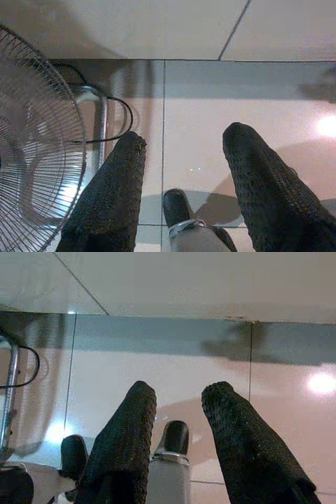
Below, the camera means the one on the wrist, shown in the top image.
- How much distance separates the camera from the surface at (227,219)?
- Roughly 59.2 centimeters.
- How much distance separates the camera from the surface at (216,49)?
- Roughly 53.5 centimeters.
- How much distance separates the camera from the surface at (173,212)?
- Roughly 57.8 centimeters.
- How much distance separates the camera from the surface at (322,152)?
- Roughly 61.4 centimeters.
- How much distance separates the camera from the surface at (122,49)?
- Roughly 54.5 centimeters.
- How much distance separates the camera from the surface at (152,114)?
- Roughly 63.3 centimeters.
